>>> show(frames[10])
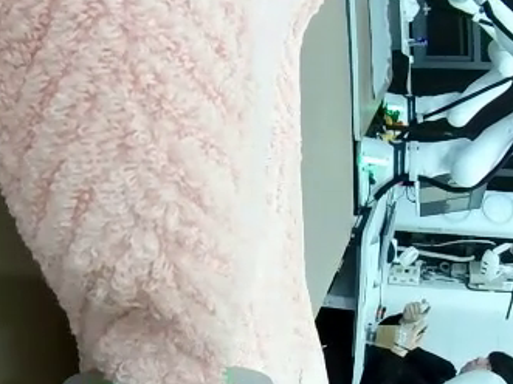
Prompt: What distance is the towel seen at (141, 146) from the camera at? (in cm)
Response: 10.0

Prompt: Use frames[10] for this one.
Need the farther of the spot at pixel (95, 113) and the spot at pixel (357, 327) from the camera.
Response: spot at pixel (357, 327)

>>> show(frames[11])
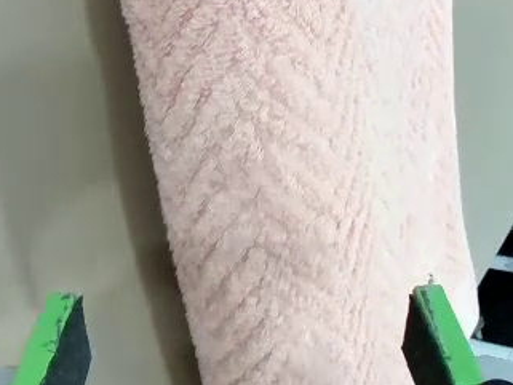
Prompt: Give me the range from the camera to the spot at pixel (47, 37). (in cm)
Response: 16.1

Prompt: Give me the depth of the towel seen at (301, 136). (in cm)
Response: 16.0

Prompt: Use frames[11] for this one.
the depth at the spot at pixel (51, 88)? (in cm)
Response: 16.5

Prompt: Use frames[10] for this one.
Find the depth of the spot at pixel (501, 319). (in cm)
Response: 407.0

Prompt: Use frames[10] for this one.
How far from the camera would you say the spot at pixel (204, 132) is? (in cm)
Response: 10.5

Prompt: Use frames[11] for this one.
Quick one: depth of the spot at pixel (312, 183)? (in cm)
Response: 16.6

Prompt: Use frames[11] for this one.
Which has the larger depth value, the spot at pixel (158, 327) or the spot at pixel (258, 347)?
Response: spot at pixel (158, 327)

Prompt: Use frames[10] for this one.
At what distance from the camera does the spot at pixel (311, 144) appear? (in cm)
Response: 52.9

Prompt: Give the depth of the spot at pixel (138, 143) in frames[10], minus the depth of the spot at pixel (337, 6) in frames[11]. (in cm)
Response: -6.2

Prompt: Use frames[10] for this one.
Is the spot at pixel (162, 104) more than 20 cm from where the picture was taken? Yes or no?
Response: no

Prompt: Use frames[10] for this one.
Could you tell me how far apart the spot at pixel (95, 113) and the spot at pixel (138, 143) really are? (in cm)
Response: 0.9

